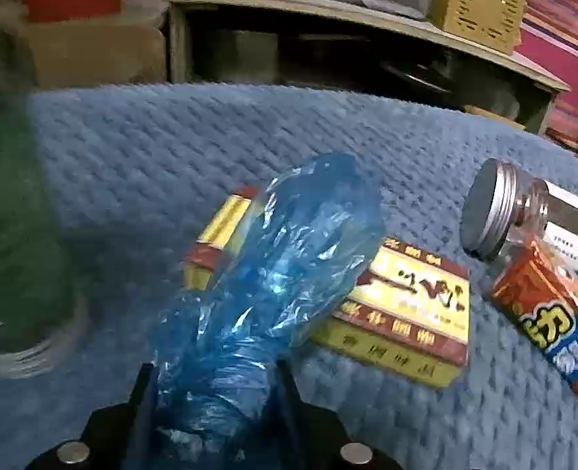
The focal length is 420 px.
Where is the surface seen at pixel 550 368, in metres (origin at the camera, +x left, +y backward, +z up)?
(-0.136, -0.174, -0.062)

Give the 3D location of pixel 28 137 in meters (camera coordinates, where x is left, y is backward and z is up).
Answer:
(0.067, -0.092, 0.027)

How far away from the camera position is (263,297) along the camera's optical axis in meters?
0.122

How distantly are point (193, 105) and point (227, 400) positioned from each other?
22.7cm

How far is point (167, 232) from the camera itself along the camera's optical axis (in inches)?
7.61

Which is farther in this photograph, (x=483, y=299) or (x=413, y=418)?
(x=483, y=299)

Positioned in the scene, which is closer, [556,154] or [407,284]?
[407,284]

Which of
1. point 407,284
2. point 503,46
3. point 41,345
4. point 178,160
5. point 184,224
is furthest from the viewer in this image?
point 503,46

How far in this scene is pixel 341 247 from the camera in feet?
0.441

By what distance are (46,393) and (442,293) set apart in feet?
0.531

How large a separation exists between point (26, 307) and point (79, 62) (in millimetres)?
500

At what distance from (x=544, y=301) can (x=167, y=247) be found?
18.1 cm

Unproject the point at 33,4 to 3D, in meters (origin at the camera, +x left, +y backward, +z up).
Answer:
(0.365, -0.480, 0.368)

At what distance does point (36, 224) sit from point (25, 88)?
3.9 centimetres

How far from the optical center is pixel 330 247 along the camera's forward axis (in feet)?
0.438

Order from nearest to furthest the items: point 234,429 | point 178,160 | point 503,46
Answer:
1. point 234,429
2. point 178,160
3. point 503,46

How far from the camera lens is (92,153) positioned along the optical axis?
22.6cm

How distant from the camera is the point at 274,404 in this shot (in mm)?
104

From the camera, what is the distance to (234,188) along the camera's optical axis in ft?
0.736

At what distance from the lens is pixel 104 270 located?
0.169 meters

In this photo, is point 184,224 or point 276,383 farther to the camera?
point 184,224

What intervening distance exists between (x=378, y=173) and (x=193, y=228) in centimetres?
12.7

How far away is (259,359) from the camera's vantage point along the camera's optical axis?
0.109 m
